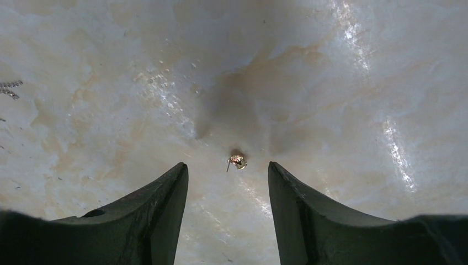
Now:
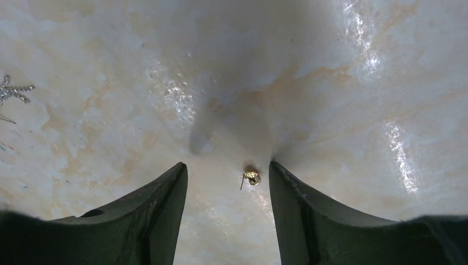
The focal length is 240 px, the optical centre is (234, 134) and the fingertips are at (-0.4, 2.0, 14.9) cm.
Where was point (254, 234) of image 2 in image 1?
[246, 221]
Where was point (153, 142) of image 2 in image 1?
[141, 132]
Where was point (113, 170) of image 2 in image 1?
[104, 164]
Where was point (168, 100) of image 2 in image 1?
[152, 88]
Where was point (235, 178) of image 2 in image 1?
[223, 164]
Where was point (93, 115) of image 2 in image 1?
[81, 107]
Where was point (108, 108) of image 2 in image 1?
[96, 100]
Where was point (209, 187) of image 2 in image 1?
[199, 176]
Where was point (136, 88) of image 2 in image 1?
[121, 77]
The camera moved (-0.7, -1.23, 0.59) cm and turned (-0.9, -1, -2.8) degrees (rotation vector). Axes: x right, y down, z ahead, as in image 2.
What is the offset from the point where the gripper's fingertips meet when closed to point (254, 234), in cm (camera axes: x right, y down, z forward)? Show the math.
Same point in image 1: (246, 221)
Lens distortion: small
Without the rotation = (246, 221) rotated by (0.9, 1, 2.8) degrees = (246, 217)
Disparity in y = 217 − 234 = -17 px
Pixels from centre = 217 − 134 = 83 px
Depth = (focal length × move down − pixels from centre × move ahead) / disparity = (240 × (-1.23) − 83 × 0.59) / (-17) = (-295.2 − 48.97) / (-17) = -344.17 / (-17) = 20.2 cm
Right of the camera = (x − centre x) × depth / focal length = (254 − 234) × 20.2 / 240 = 1.7 cm
Down from the camera = (y − centre y) × depth / focal length = (234 − 134) × 20.2 / 240 = 8.4 cm
Offset = (right, down, depth) − fingertips = (1.7, 8.4, 20.2) − (-0.4, 2.0, 14.9) = (2.1, 6.4, 5.3) cm
Would the fingertips close on that exact spot? no
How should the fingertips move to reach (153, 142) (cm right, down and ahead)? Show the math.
Same point in image 1: (141, 132)
Lens distortion: small
Without the rotation = (141, 132) rotated by (0.9, 1, 2.8) degrees = (146, 124)
Disparity in y = 124 − 142 = -18 px
Pixels from centre = 124 − 134 = -10 px
Depth = (focal length × move down − pixels from centre × move ahead) / disparity = (240 × (-1.23) − (-10) × 0.59) / (-18) = (-295.2 − (-5.9)) / (-18) = -289.3 / (-18) = 16.1 cm
Right of the camera = (x − centre x) × depth / focal length = (153 − 234) × 16.1 / 240 = -5.4 cm
Down from the camera = (y − centre y) × depth / focal length = (142 − 134) × 16.1 / 240 = 0.5 cm
Offset = (right, down, depth) − fingertips = (-5.4, 0.5, 16.1) − (-0.4, 2.0, 14.9) = (-5.0, -1.5, 1.2) cm
Would the fingertips close on that exact spot? no
